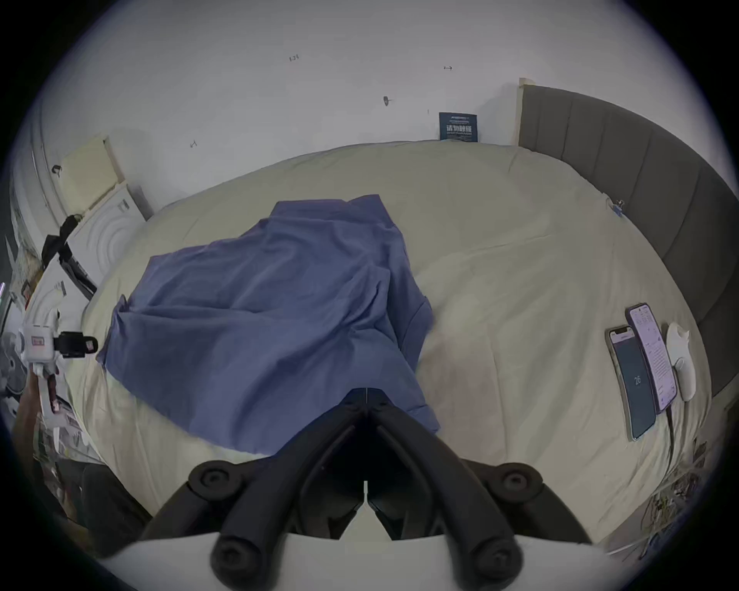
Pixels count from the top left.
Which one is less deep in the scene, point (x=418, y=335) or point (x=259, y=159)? point (x=418, y=335)
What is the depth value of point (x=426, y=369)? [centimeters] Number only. 17.9
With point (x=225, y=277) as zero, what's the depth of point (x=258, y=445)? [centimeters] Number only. -12.6
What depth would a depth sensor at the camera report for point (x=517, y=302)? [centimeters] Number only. 20.3
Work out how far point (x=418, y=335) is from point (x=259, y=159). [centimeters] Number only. 108.0
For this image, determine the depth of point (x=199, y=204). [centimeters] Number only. 65.0
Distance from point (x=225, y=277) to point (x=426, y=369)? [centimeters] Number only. 29.6
